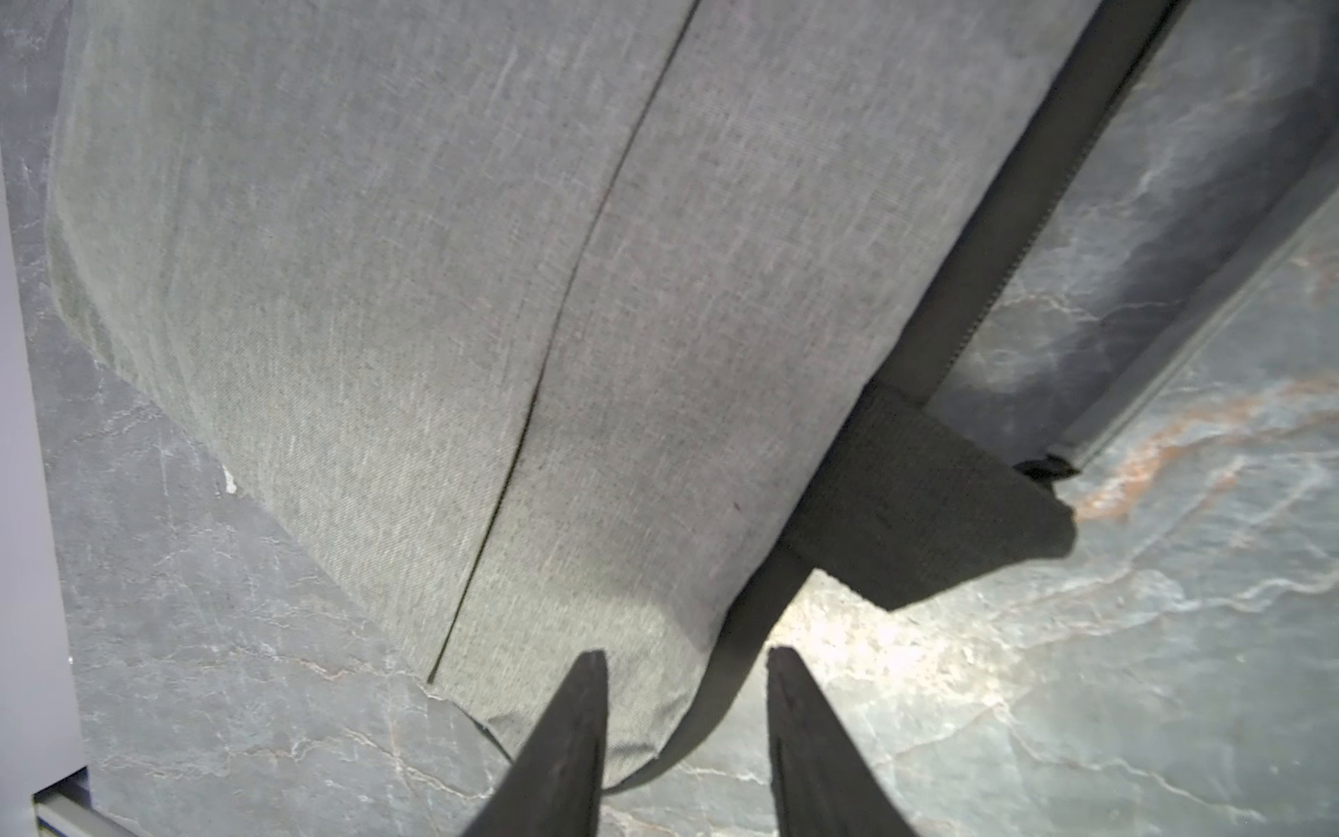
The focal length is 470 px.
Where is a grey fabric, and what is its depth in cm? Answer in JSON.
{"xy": [834, 123], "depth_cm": 8.4}
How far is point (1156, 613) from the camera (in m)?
0.115
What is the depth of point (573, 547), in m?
0.114
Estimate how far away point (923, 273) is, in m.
0.086
